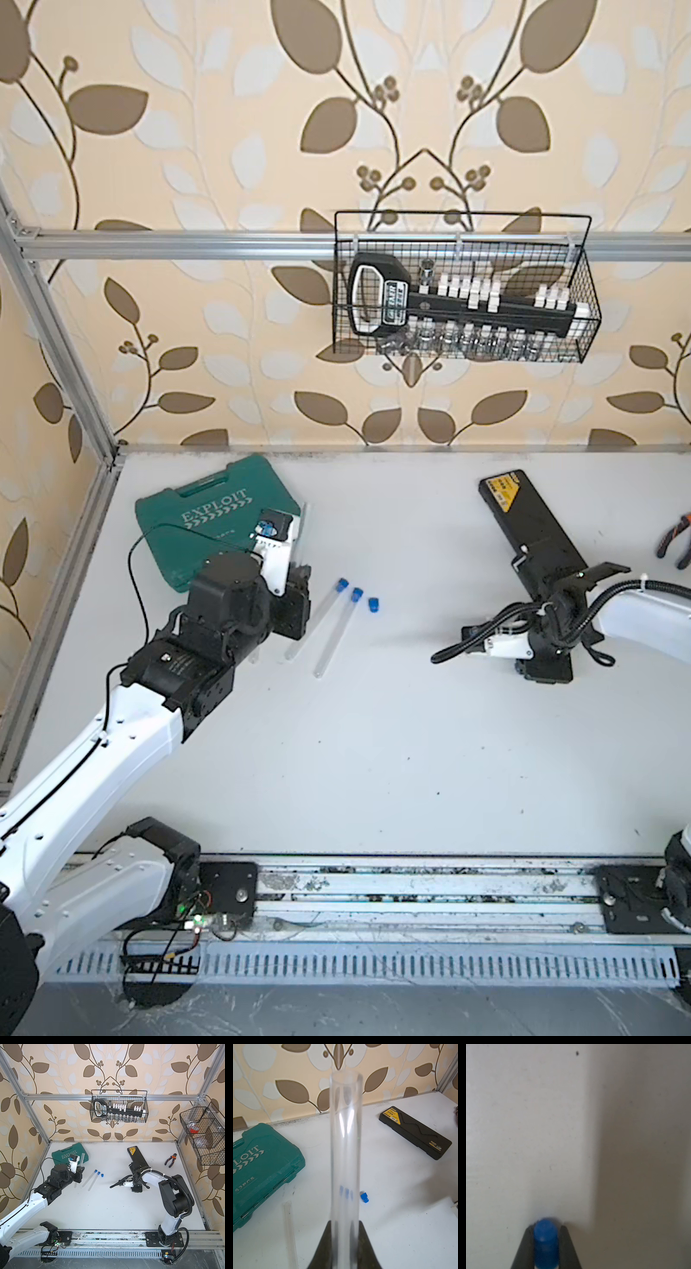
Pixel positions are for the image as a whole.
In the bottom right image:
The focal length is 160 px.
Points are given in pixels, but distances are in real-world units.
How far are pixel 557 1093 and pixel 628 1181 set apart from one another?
68 millimetres

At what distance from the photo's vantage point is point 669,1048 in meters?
0.089

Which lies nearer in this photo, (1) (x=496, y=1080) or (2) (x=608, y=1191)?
(1) (x=496, y=1080)

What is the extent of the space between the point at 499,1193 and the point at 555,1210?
3.7 centimetres

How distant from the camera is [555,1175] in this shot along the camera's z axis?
0.306 feet

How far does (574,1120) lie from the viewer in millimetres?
85

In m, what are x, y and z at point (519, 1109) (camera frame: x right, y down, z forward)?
(-0.029, -0.022, 0.073)

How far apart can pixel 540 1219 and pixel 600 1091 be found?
7.9 centimetres

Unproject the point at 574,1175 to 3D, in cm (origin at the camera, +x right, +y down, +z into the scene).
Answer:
(-0.3, 1.1, 9.8)

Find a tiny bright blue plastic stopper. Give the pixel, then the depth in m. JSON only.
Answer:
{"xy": [545, 1245], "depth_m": 0.085}

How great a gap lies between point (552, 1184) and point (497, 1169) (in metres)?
0.033

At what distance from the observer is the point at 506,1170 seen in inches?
3.22

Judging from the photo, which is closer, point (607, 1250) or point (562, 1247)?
point (562, 1247)

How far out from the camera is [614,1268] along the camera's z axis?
0.135 m

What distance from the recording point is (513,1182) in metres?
0.086

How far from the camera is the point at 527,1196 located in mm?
92

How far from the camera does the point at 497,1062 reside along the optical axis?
0.063 meters

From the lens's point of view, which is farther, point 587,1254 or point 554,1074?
point 587,1254
